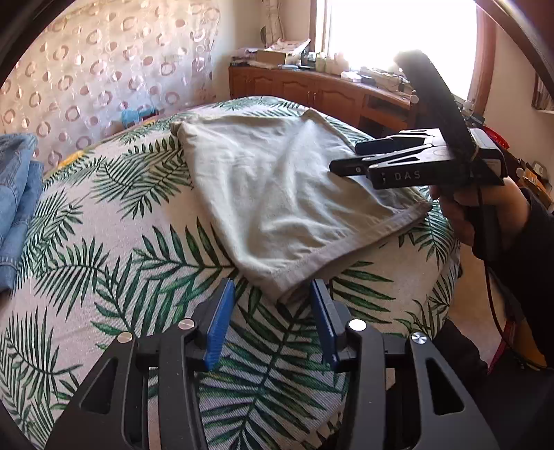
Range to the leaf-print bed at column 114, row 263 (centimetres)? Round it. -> approximately 13 cm
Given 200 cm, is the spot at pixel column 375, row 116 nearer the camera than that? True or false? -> true
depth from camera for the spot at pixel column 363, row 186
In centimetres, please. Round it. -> approximately 18 cm
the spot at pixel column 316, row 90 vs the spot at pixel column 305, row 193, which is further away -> the spot at pixel column 316, row 90
